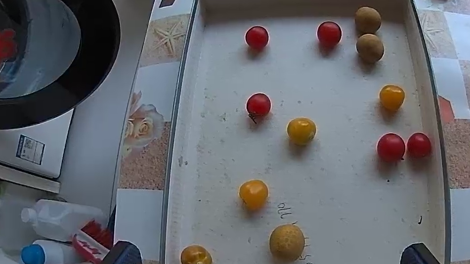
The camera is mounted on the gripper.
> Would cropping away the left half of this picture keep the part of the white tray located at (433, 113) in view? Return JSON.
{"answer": "yes"}
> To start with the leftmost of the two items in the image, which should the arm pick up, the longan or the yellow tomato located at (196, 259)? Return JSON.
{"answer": "the yellow tomato"}
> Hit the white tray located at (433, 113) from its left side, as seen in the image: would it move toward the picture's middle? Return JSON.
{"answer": "no"}
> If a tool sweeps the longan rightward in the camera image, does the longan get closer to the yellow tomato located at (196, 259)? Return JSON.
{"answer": "no"}
